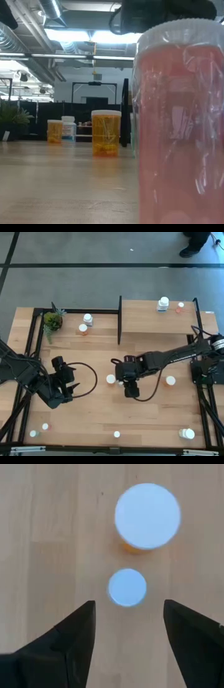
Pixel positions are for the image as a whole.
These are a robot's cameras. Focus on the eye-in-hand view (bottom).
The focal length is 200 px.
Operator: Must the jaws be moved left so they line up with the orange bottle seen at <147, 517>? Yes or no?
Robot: No.
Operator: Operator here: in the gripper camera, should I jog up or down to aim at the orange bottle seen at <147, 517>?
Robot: Up.
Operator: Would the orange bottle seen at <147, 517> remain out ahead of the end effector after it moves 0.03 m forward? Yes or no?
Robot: Yes.
